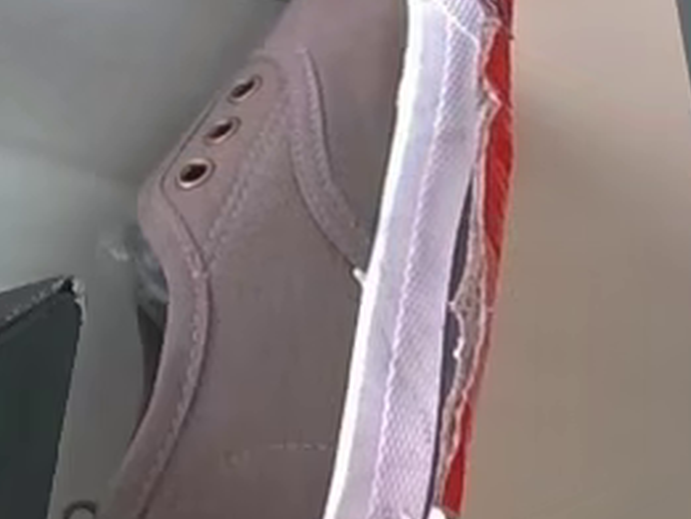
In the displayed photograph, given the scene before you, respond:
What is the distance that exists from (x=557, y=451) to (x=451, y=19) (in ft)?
0.347

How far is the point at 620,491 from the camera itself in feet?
0.803

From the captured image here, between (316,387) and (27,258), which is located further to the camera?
(27,258)

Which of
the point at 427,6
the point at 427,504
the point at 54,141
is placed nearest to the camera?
the point at 427,504

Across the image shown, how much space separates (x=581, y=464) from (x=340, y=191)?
0.312ft

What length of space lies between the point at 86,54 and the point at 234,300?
4.18 inches

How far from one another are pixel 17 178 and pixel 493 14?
11.8 centimetres

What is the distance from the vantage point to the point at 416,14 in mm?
205

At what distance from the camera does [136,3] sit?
277 mm

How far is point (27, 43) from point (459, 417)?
0.162 metres

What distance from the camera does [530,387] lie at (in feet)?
0.828

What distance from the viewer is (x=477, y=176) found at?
7.16 inches

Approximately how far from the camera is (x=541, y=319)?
0.262 m

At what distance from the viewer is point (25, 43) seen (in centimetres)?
26.4

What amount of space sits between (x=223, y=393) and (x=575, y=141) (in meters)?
0.145

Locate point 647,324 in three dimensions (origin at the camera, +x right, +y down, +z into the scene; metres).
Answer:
(0.077, 0.017, 0.267)

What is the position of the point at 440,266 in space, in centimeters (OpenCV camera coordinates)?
(1.6, 0.1, 17.9)

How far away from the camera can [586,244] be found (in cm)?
27.5

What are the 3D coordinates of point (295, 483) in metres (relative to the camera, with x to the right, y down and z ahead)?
(-0.009, 0.039, 0.181)

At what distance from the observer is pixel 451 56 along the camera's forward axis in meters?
0.198

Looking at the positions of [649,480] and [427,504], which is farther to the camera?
[649,480]

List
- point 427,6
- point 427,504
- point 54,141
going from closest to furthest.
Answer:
point 427,504 → point 427,6 → point 54,141

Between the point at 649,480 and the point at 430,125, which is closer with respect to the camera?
the point at 430,125
